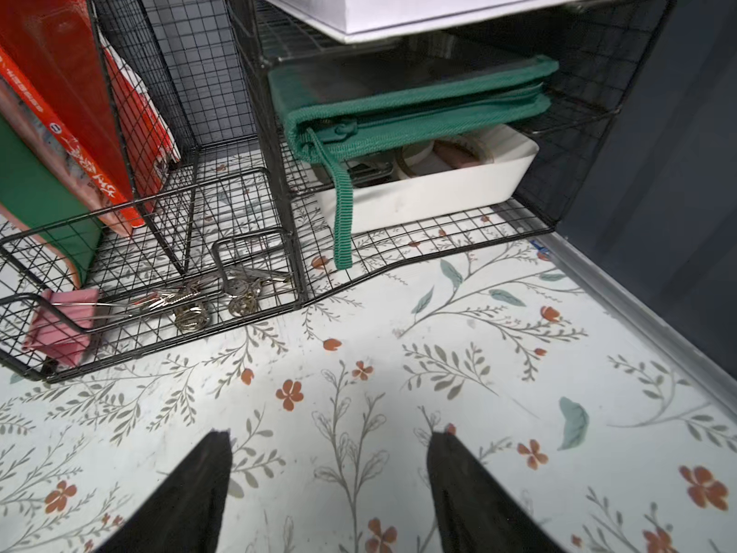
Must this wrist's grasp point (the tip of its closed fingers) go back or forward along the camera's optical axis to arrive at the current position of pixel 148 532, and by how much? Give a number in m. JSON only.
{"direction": "back", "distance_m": 0.040}

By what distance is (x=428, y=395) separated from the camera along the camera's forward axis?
0.190 metres

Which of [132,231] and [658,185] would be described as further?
[132,231]

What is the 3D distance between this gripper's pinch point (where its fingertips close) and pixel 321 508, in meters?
0.081

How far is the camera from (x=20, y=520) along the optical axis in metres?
0.140

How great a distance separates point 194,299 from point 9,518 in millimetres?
135

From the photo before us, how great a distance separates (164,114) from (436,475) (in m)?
0.458

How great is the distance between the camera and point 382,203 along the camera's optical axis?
249mm

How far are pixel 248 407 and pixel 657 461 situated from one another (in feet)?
0.705

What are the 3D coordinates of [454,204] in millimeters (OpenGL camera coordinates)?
(73, 59, -280)

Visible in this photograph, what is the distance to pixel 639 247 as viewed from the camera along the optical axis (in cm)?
25.5

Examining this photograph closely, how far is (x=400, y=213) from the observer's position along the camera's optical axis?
0.265m

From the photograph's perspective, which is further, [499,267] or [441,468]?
[499,267]

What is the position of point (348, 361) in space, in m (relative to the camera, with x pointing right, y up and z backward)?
(-0.014, -0.051, -0.203)

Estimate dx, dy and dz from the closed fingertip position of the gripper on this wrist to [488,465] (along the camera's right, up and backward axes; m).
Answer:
(0.071, -0.040, -0.072)

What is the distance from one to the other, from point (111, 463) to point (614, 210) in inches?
14.97

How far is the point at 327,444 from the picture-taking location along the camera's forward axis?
17.0 centimetres

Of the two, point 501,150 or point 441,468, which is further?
point 501,150

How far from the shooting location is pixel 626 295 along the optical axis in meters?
0.241

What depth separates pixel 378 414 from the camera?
0.181 m

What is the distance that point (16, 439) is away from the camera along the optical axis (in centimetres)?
16.3

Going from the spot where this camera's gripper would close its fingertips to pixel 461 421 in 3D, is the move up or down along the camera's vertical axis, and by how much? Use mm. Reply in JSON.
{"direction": "down", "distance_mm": 26}

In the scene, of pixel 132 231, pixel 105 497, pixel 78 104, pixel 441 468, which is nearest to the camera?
pixel 441 468

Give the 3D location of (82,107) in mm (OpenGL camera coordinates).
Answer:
(-231, 127, -222)

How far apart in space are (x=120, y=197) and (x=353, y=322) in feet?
0.747

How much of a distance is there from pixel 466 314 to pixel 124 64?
407mm

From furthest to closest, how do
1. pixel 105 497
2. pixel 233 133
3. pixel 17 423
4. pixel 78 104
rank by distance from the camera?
pixel 233 133
pixel 78 104
pixel 17 423
pixel 105 497
